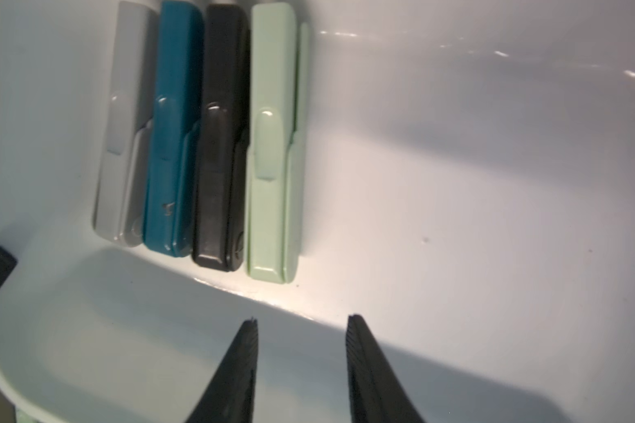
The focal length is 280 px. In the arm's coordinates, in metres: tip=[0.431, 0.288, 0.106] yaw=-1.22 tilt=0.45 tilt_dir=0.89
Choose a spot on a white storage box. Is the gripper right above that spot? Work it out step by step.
White storage box: at (493, 215)
Where the gripper would land: (328, 264)
Gap right in the image: about 0.089 m
Gap up in the image: about 0.034 m
Image right, in the arm's axes = (cos(yaw), sin(yaw)) = (cos(-1.22), sin(-1.22)) = (0.344, -0.939)
Image up, in the arm's axes = (-sin(yaw), cos(yaw)) = (0.939, 0.344)
Move = gap right * image right + gap up * image up = 0.089 * (0.344, -0.939) + 0.034 * (0.939, 0.344) = (0.063, -0.072) m
Goal = tip + move = (0.431, 0.288) + (0.063, -0.072) = (0.494, 0.216) m
Length of the move = sqrt(0.063^2 + (-0.072)^2) = 0.096 m
Lined up (within 0.02 m)? 0.096 >= 0.02, so no
